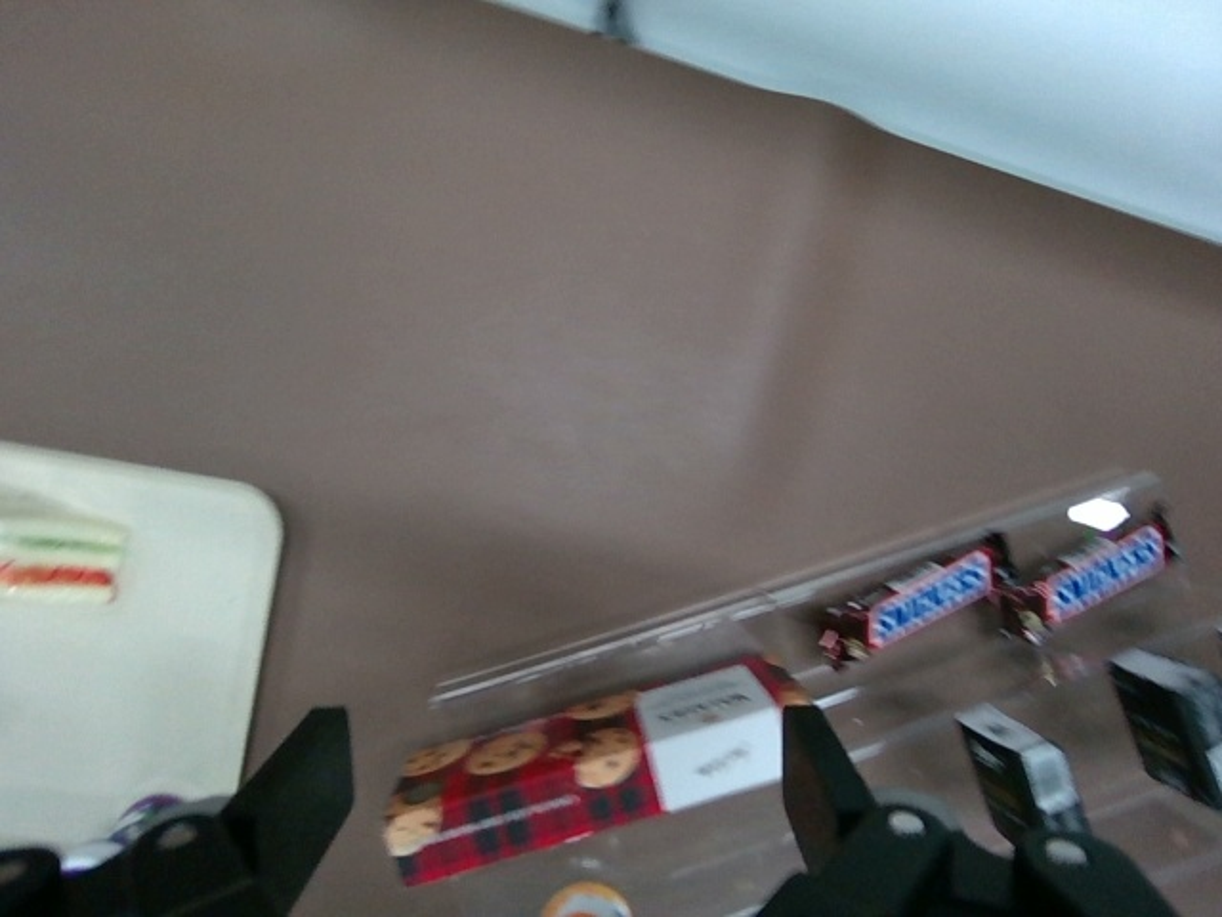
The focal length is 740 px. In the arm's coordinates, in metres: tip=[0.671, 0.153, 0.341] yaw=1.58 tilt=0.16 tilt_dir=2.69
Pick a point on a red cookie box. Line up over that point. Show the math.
Red cookie box: at (590, 782)
Where the gripper would land: (572, 547)
Error right in the image ≈ 0.007 m
Error up in the image ≈ -0.114 m
Image right, in the arm's axes = (cos(yaw), sin(yaw)) = (cos(1.58), sin(1.58)) = (-0.009, 1.000)
Image up, in the arm's axes = (-sin(yaw), cos(yaw)) = (-1.000, -0.009)
Move = error right · image right + error up · image up = 0.007 · (-0.009, 1.000) + (-0.114) · (-1.000, -0.009) = (0.114, 0.008) m
Target = tip + move = (0.671, 0.153) + (0.114, 0.008) = (0.785, 0.161) m
Length of the move = √(0.114² + 0.008²) = 0.114 m
Lined up to begin with (within 0.02 m)? 0.114 ≥ 0.02, so no
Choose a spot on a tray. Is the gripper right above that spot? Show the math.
Tray: at (184, 650)
Where the gripper would land: (572, 547)
Error right in the image ≈ -0.255 m
Error up in the image ≈ -0.060 m
Image right, in the arm's axes = (cos(yaw), sin(yaw)) = (cos(1.58), sin(1.58)) = (-0.009, 1.000)
Image up, in the arm's axes = (-sin(yaw), cos(yaw)) = (-1.000, -0.009)
Move = error right · image right + error up · image up = -0.255 · (-0.009, 1.000) + (-0.060) · (-1.000, -0.009) = (0.062, -0.254) m
Target = tip + move = (0.671, 0.153) + (0.062, -0.254) = (0.733, -0.101) m
Length of the move = √(0.062² + (-0.254)²) = 0.261 m
Lined up (within 0.02 m)? 0.261 ≥ 0.02, so no
